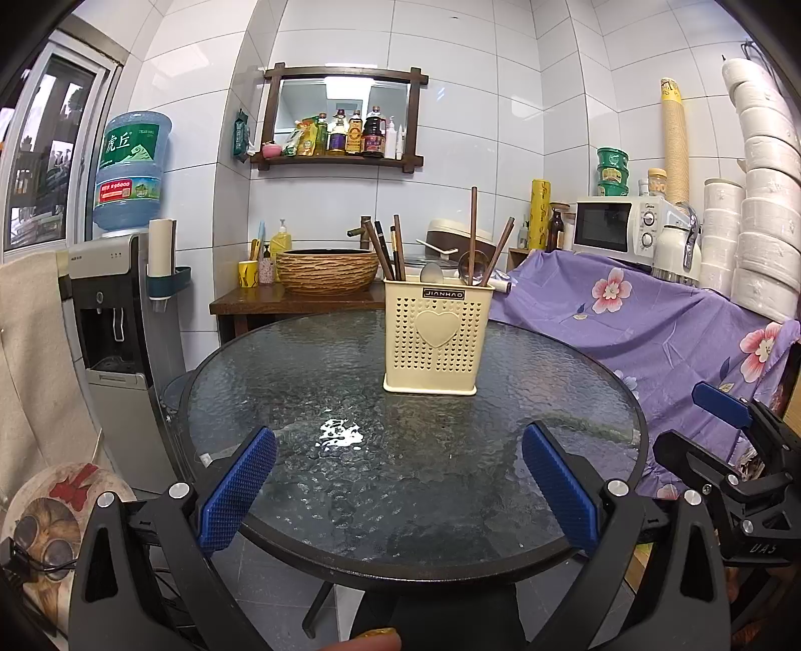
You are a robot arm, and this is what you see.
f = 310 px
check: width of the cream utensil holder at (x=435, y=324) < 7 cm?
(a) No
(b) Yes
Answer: a
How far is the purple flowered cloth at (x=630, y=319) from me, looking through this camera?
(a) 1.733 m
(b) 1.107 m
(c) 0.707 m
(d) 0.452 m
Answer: c
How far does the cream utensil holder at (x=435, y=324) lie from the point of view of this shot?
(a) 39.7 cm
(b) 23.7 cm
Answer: a
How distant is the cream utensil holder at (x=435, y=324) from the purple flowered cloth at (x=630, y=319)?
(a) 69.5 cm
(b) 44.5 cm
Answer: a
